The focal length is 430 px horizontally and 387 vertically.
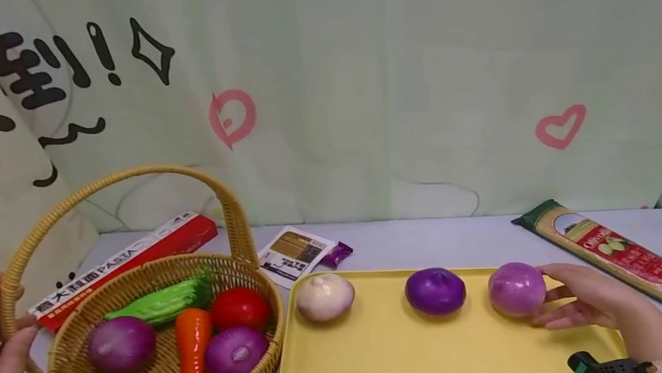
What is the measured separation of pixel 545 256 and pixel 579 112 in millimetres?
245

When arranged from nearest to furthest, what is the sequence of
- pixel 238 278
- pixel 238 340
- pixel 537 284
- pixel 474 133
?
pixel 238 340, pixel 537 284, pixel 238 278, pixel 474 133

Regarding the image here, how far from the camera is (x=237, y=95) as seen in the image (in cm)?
64.6

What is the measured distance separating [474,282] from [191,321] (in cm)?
38.2

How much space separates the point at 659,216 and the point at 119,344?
86.6 cm

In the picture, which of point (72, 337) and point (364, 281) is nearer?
point (72, 337)

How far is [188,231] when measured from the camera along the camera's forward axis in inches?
28.16

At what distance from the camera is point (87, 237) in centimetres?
70.9

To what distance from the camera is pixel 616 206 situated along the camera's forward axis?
746 millimetres

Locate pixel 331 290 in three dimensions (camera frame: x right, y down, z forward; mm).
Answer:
(1, 150, 544)

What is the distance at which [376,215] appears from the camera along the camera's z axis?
29.26 inches

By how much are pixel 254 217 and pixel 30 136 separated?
328mm

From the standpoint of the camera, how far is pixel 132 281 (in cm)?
57.0

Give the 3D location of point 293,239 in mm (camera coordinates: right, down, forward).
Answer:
(-61, 96, 701)

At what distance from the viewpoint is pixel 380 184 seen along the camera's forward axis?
70.6 cm

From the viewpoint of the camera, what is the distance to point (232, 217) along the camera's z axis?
520 mm

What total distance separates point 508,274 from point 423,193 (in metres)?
0.223

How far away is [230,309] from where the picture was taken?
52.8 centimetres

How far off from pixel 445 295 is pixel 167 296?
14.25 inches

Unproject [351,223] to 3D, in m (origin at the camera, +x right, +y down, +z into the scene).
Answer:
(0.036, 0.074, 0.751)

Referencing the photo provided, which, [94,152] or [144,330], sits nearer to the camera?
[144,330]

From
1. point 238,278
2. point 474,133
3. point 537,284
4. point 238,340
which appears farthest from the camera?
point 474,133

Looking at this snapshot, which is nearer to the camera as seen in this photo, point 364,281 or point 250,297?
point 250,297
